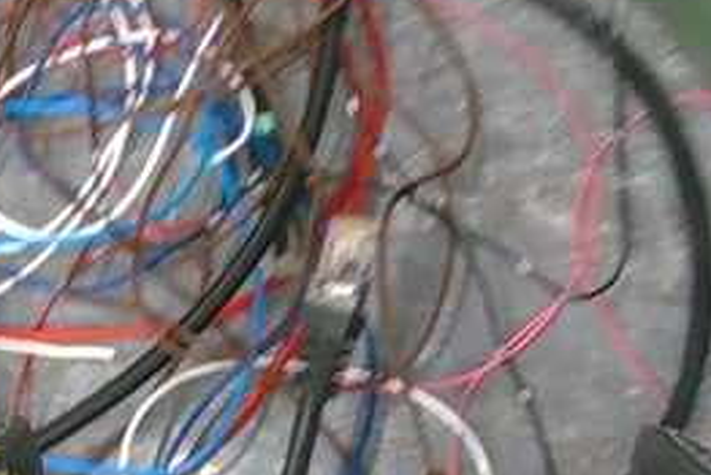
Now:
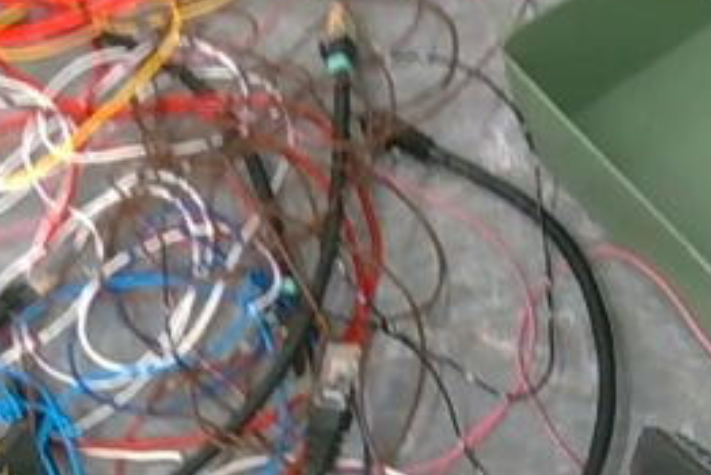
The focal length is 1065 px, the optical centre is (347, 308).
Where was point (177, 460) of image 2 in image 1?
[109, 359]
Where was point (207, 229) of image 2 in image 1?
[146, 37]
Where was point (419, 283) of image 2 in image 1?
[440, 127]
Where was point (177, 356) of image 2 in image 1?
[110, 219]
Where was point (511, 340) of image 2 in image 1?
[567, 213]
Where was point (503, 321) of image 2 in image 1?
[558, 186]
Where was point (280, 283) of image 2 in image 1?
[254, 122]
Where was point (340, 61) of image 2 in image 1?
out of view
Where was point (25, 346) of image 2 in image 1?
out of view
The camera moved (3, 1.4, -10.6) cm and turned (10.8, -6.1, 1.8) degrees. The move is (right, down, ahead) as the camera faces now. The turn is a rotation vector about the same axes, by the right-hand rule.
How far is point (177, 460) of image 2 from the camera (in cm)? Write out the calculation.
In image 1: (109, 359)
Lens distortion: small
With the camera's turn undone = (109, 359) rotated by (-10.8, 6.1, -1.8) degrees = (226, 568)
Disparity in y = 568 − 460 = 108 px
Pixels from centre = 568 − 308 = 260 px
Depth = (focal length × move down − pixels from centre × move ahead) / disparity = (1065 × 1.4 − 260 × (-10.6)) / 108 = (1491 − (-2756)) / 108 = 4247 / 108 = 39.3 cm
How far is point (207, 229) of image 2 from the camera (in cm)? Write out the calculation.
In image 1: (146, 37)
Lens distortion: small
With the camera's turn undone = (146, 37) rotated by (-10.8, 6.1, -1.8) degrees = (261, 250)
Disparity in x = 261 − 207 = 54 px
Pixels from centre = 261 − 347 = -86 px
Depth = (focal length × move right − pixels from centre × move ahead) / disparity = (1065 × 3 − (-86) × (-10.6)) / 54 = (3195 − 911.6) / 54 = 2283.4 / 54 = 42.3 cm
